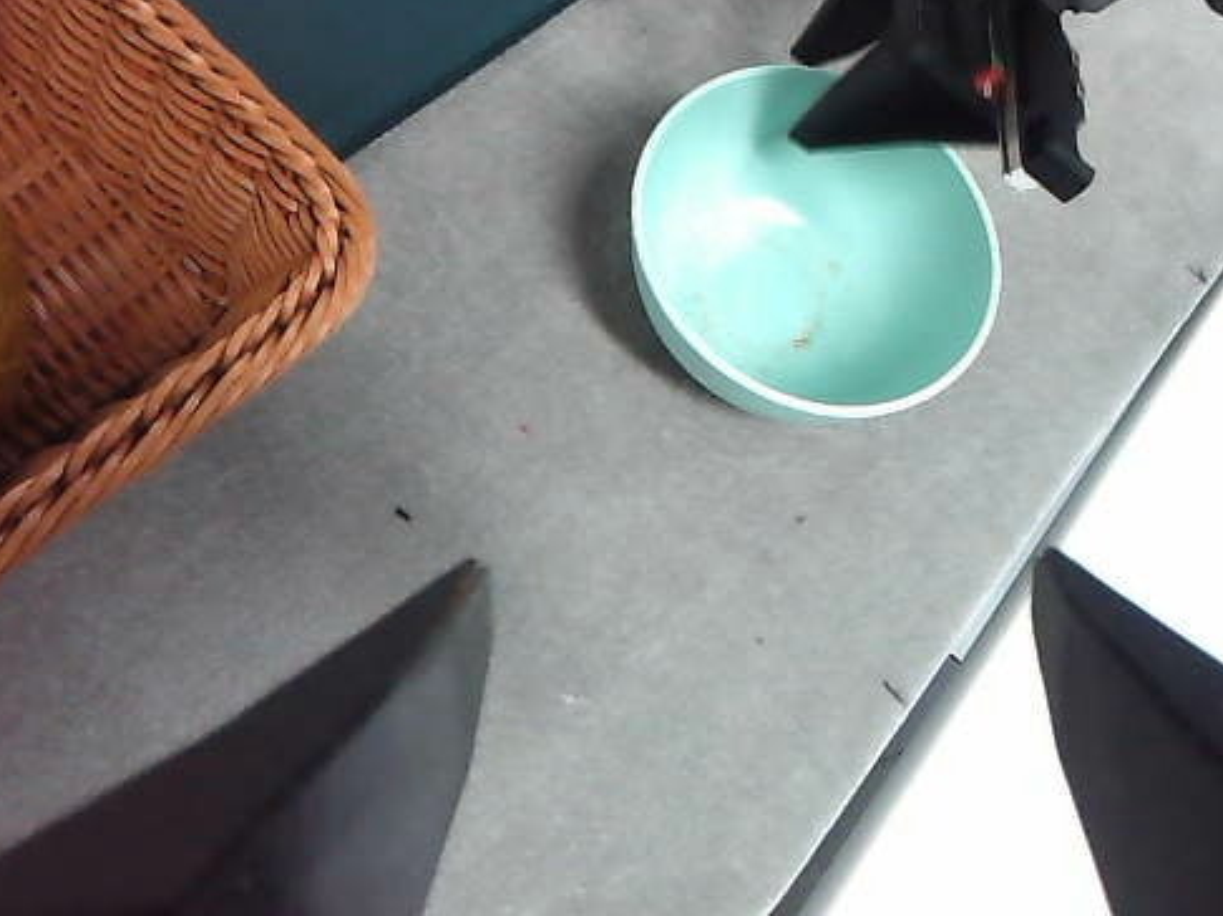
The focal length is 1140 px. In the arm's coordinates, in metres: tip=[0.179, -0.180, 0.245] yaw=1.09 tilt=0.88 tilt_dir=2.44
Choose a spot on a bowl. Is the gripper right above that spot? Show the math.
Bowl: pixel (816, 285)
Where the gripper would land: (564, 794)
Gap right in the picture: about 0.075 m
Gap up in the picture: about 0.168 m
Picture right, in the arm's axes = (cos(yaw), sin(yaw)) = (cos(1.09), sin(1.09)) = (0.462, 0.887)
Picture up, in the arm's axes = (-sin(yaw), cos(yaw)) = (-0.887, 0.462)
Move = gap right * picture right + gap up * picture up = 0.075 * (0.462, 0.887) + 0.168 * (-0.887, 0.462) = (-0.114, 0.144) m
New position = tip + move = (0.179, -0.180) + (-0.114, 0.144) = (0.065, -0.036) m
Length of the move = sqrt((-0.114)^2 + 0.144^2) = 0.184 m
Lined up (within 0.02 m)? 0.184 >= 0.02, so no
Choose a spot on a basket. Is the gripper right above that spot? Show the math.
Basket: pixel (197, 235)
Where the gripper would land: (564, 794)
Gap right in the picture: about -0.119 m
Gap up in the picture: about 0.143 m
Picture right, in the arm's axes = (cos(yaw), sin(yaw)) = (cos(1.09), sin(1.09)) = (0.462, 0.887)
Picture up, in the arm's axes = (-sin(yaw), cos(yaw)) = (-0.887, 0.462)
Move = gap right * picture right + gap up * picture up = -0.119 * (0.462, 0.887) + 0.143 * (-0.887, 0.462) = (-0.182, -0.039) m
New position = tip + move = (0.179, -0.180) + (-0.182, -0.039) = (-0.003, -0.219) m
Length of the move = sqrt((-0.182)^2 + (-0.039)^2) = 0.186 m
Lined up (within 0.02 m)? 0.186 >= 0.02, so no
